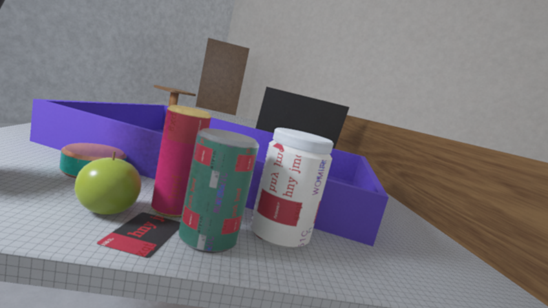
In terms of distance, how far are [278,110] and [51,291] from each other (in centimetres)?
98.1

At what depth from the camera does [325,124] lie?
42.52 inches

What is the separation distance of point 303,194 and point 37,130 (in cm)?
48.8

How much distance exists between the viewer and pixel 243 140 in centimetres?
31.1

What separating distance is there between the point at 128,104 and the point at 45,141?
239 millimetres

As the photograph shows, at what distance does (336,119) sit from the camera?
1.083 meters

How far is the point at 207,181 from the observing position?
300 millimetres

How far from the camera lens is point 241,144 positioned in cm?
29.8

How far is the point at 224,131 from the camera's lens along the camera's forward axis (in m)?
0.341

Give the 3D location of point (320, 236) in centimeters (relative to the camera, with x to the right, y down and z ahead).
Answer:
(6.6, 11.5, 42.6)

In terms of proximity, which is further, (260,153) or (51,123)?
(260,153)

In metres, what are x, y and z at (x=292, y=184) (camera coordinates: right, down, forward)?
(0.021, 0.035, 0.346)

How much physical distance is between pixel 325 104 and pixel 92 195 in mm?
849

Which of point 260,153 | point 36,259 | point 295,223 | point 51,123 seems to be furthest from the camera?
point 260,153

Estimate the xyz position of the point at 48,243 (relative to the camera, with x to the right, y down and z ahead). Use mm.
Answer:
(-202, 80, 272)

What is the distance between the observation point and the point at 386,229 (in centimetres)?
51.7

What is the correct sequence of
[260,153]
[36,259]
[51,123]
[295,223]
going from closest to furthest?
[36,259] < [295,223] < [51,123] < [260,153]

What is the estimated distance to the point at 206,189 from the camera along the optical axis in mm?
301

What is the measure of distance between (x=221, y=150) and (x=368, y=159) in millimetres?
940

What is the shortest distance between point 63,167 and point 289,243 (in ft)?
1.077

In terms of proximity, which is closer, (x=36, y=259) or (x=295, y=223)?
(x=36, y=259)

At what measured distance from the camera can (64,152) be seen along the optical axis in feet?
1.382
